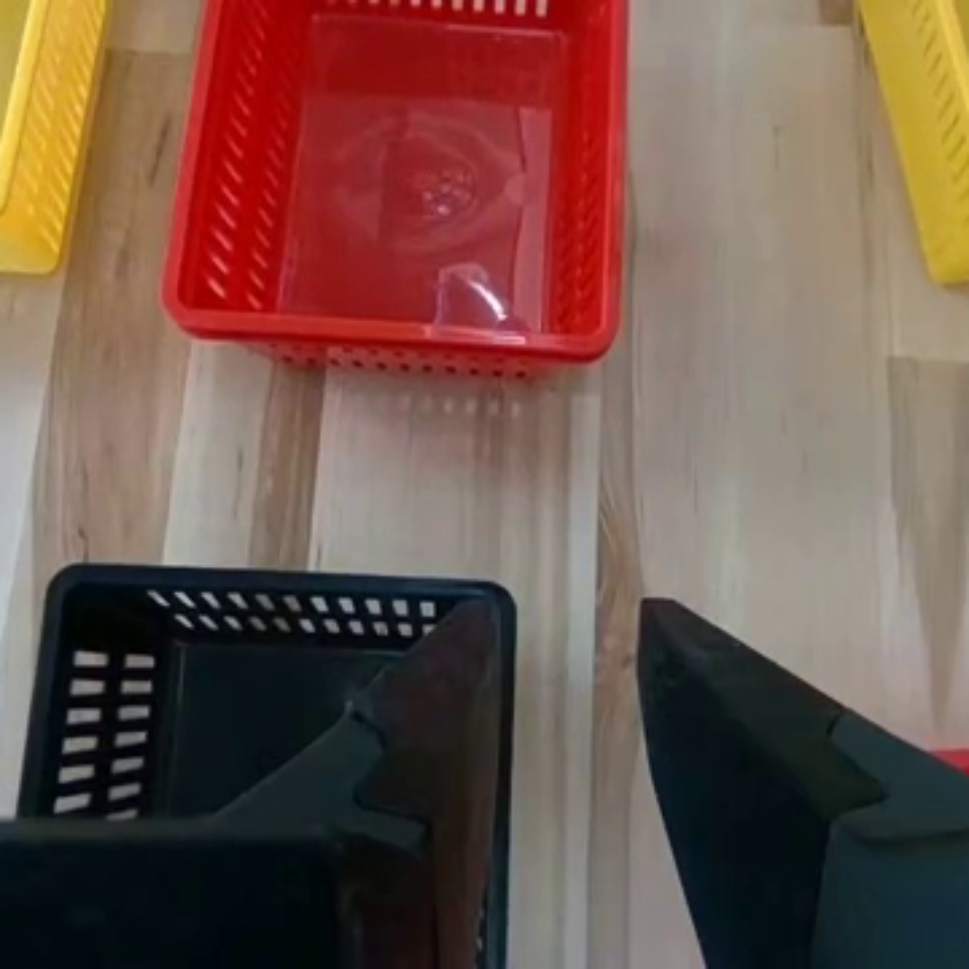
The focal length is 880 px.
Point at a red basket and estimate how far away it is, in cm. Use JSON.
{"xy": [399, 238], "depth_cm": 29.1}
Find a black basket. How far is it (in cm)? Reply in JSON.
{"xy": [208, 663], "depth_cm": 26.0}
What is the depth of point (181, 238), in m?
0.22
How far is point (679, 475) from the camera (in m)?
0.28
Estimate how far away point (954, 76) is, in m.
0.26
